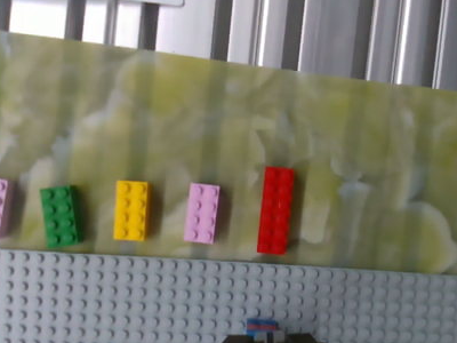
the yellow block located at 131,193 tip-to-tip length: 0.030 m
gripper opening for the pink block located at 202,192: 0.015 m
the green block located at 61,208 measured width: 0.018 m
